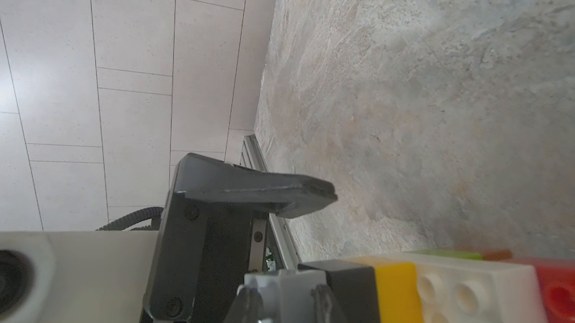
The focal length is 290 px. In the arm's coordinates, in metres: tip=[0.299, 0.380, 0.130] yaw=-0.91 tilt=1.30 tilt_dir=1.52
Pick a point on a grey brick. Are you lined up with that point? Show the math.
Grey brick: at (282, 280)
Where the gripper would land, going straight down: (519, 274)
Error right in the image ≈ -0.010 m
Error up in the image ≈ 0.004 m
Image right, in the arm's axes = (cos(yaw), sin(yaw)) = (cos(-0.91), sin(-0.91)) = (0.614, -0.790)
Image up, in the arm's axes = (-sin(yaw), cos(yaw)) = (0.790, 0.614)
Move = error right · image right + error up · image up = -0.010 · (0.614, -0.790) + 0.004 · (0.790, 0.614) = (-0.003, 0.010) m
New position = tip + move = (0.299, 0.380) + (-0.003, 0.010) = (0.296, 0.390) m
Length of the move = √((-0.003)² + 0.010²) = 0.010 m
Lined up (within 0.02 m)? 0.010 < 0.02, so yes
